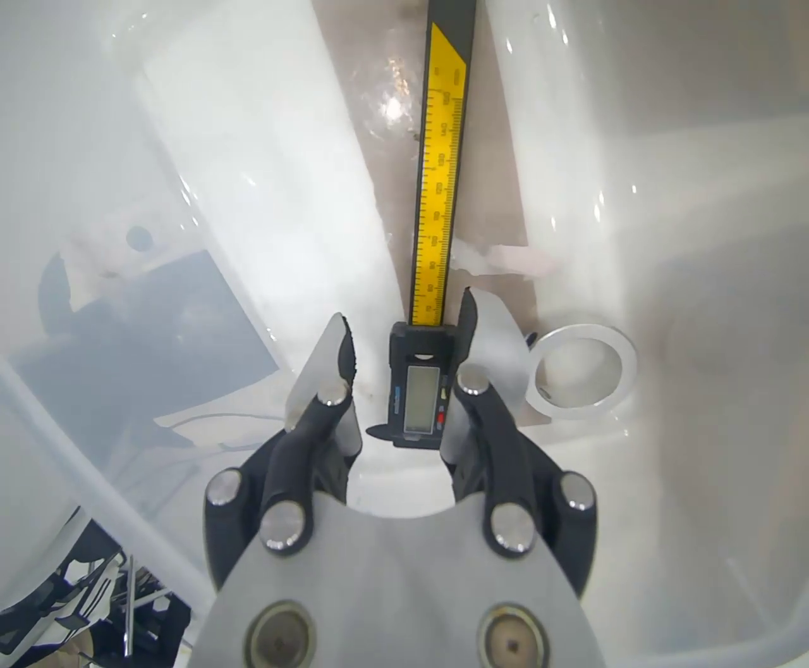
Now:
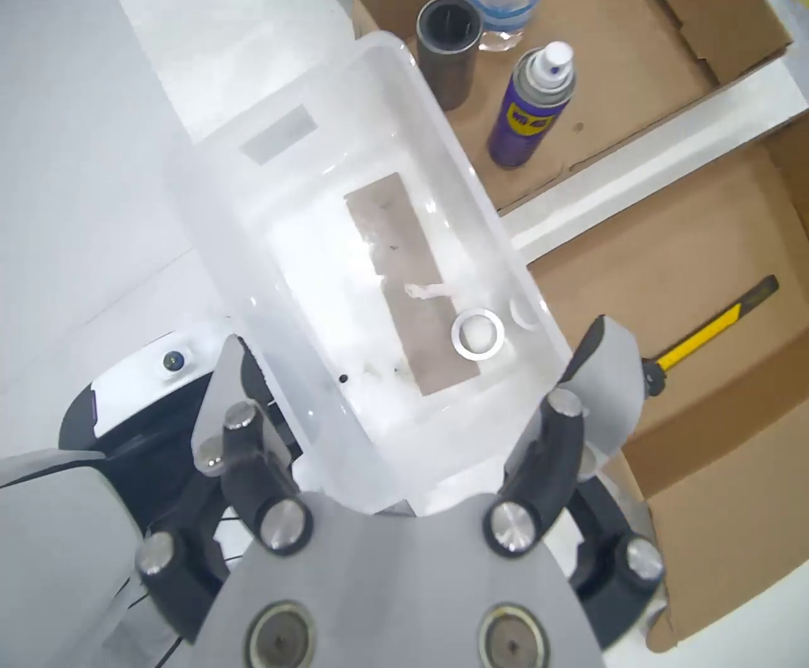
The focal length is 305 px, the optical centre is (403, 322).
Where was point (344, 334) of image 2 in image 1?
[302, 313]
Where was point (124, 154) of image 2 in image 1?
out of view
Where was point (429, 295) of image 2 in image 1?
[489, 269]
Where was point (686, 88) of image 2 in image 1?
out of view
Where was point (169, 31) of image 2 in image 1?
out of view
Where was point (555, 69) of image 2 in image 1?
out of view
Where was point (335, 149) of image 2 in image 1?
out of view
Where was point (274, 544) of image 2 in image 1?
on the gripper
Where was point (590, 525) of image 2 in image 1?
on the gripper
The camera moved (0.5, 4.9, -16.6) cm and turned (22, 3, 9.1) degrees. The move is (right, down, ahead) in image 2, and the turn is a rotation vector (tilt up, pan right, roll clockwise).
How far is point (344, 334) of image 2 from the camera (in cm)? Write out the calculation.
In image 1: (302, 313)
Lens distortion: small
With the camera's turn undone = (302, 313) rotated by (-22, -3, -9.1) degrees = (285, 455)
Disparity in y = 455 - 334 = 121 px
Pixels from centre = 455 - 322 = 133 px
Depth = (focal length * move down - pixels from centre * move ahead) / disparity = (305 * 4.9 - 133 * (-16.6)) / 121 = (1494.5 - (-2207.8)) / 121 = 3702.3 / 121 = 30.6 cm
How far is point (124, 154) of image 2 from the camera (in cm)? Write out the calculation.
In image 1: out of view, so can't triangulate
Depth: about 103.5 cm
